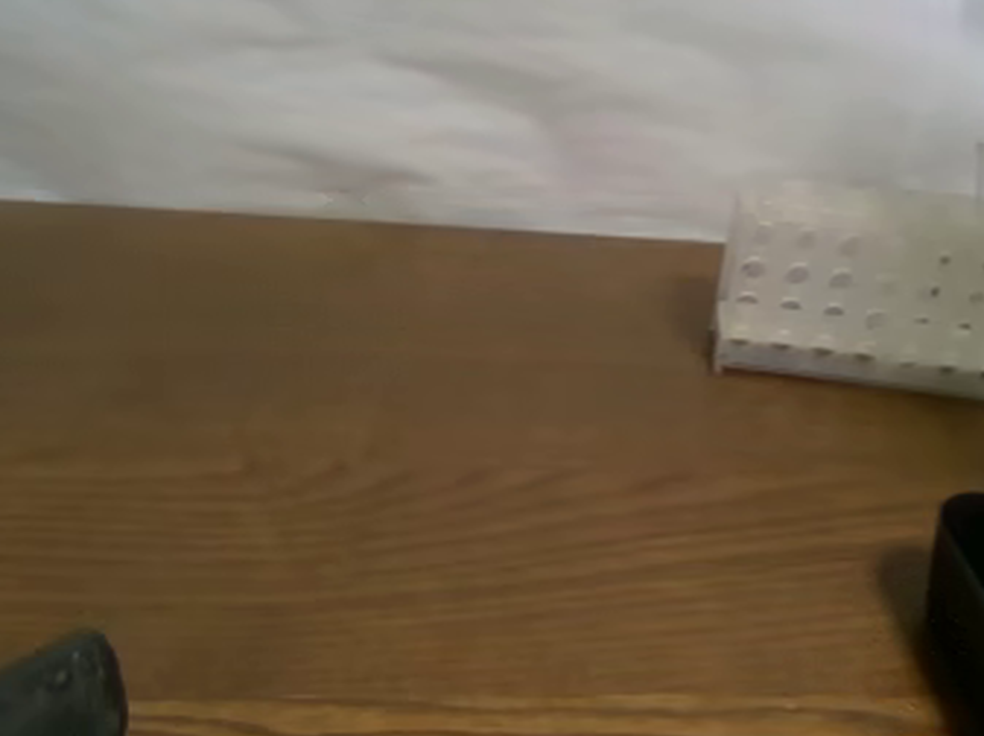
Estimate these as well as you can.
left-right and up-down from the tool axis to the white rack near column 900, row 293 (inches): 5.6 to the right; 4.7 down
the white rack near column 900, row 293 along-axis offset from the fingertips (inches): 15.1
